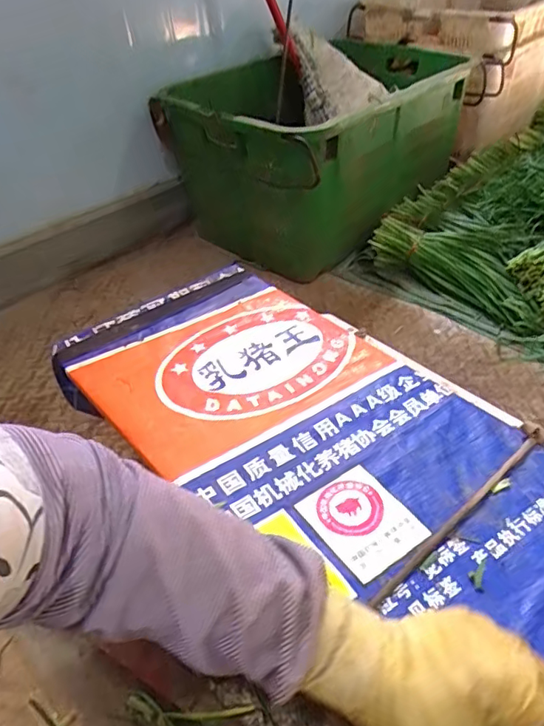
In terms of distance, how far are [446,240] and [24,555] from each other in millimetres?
1107

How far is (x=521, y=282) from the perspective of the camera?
1.06m

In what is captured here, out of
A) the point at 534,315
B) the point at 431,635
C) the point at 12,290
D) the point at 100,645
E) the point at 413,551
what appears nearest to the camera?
the point at 431,635

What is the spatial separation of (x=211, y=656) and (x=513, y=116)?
1.69m

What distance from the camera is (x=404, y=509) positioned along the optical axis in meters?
0.50

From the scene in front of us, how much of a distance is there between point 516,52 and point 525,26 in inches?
2.12

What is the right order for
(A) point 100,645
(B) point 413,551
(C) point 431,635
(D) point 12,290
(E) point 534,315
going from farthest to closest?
(D) point 12,290 > (E) point 534,315 > (A) point 100,645 > (B) point 413,551 > (C) point 431,635

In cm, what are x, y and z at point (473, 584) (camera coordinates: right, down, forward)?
(16.7, 18.3, 44.2)

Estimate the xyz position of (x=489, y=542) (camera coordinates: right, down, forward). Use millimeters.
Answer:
(192, 158, 470)

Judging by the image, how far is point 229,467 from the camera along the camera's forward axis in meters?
0.55

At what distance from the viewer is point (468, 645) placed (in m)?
0.31

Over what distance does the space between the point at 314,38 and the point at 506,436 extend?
1.14m

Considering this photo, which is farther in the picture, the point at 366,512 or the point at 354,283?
the point at 354,283

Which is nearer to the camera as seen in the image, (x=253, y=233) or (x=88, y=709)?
(x=88, y=709)

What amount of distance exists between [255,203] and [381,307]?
36.1 cm

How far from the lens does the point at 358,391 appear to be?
0.62 metres

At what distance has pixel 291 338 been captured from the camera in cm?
70.3

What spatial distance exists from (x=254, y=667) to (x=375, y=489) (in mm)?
245

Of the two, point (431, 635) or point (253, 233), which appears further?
point (253, 233)

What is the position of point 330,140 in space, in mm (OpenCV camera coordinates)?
(108, -409, 985)

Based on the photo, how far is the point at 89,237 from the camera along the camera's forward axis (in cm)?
127.5

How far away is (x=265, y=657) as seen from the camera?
1.003ft

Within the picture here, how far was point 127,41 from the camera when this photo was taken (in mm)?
1419
